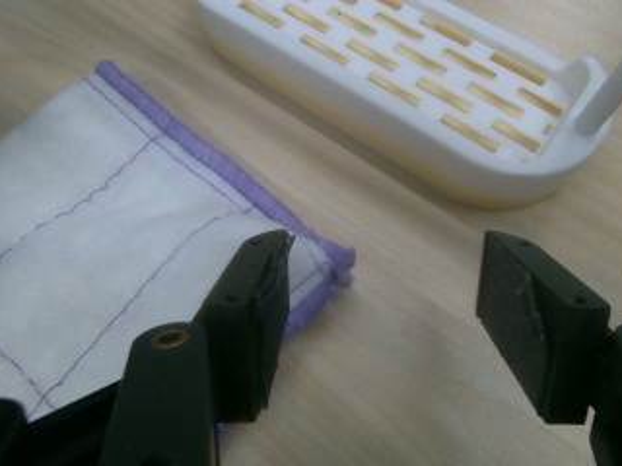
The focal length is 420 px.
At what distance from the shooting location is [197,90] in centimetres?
17.1

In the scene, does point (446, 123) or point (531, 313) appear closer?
point (531, 313)

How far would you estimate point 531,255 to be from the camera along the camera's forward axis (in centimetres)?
8.0

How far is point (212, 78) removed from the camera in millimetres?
173

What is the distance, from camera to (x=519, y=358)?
0.077m

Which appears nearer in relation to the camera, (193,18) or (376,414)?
(376,414)

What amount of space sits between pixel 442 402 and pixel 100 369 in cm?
10.3

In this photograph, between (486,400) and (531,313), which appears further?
(486,400)

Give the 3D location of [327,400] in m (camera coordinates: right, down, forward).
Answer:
(0.005, 0.050, 0.125)

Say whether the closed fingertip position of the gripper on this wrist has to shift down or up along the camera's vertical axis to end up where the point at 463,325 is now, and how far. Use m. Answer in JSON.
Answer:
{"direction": "down", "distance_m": 0.021}

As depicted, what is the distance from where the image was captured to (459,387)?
0.405 ft

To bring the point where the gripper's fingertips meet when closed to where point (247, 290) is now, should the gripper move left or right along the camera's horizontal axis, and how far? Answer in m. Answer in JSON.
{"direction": "left", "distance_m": 0.029}

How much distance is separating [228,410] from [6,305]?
0.113 metres

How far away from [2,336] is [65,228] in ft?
0.126

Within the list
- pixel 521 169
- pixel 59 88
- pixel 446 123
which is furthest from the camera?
pixel 59 88

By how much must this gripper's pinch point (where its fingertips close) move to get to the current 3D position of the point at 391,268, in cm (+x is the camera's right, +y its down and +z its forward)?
(0.9, 0.3, 2.7)

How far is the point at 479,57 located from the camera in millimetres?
155

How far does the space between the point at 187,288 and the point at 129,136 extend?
0.072 metres

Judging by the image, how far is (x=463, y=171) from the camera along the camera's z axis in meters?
0.130

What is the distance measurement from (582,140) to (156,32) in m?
0.171

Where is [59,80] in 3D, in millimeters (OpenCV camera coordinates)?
(-101, -61, 177)

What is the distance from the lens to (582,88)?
135 millimetres

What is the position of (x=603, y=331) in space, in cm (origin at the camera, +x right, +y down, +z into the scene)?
(4.7, 1.6, 6.3)

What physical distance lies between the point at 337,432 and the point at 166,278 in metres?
0.070

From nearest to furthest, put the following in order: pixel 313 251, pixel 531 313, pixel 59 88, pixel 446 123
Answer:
1. pixel 531 313
2. pixel 313 251
3. pixel 446 123
4. pixel 59 88

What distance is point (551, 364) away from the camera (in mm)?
67

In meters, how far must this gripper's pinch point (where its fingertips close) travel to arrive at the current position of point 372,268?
0.028
